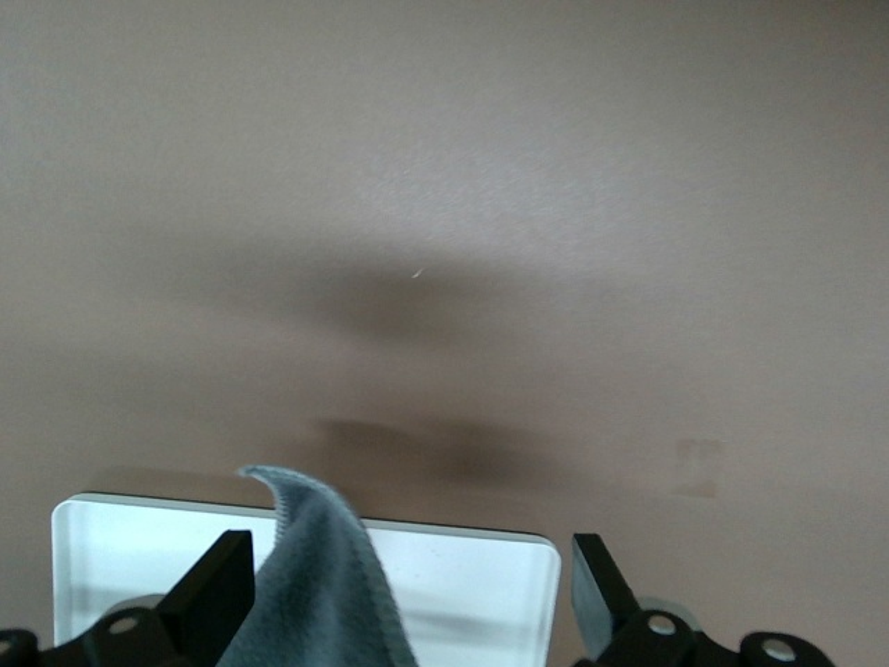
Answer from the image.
Q1. i need to know: does the cloth near <325, 612> go farther from the camera or closer to the camera when it's moved to the white tray near <474, 591>?
A1. Farther.

Q2. Looking across the image horizontally, which side of the white tray near <474, 591> are the gripper fingers on?
A2. Left.

Q3. To get to the cloth near <325, 612>, must the white tray near <474, 591> move right or left in the picture?
A3. Left.

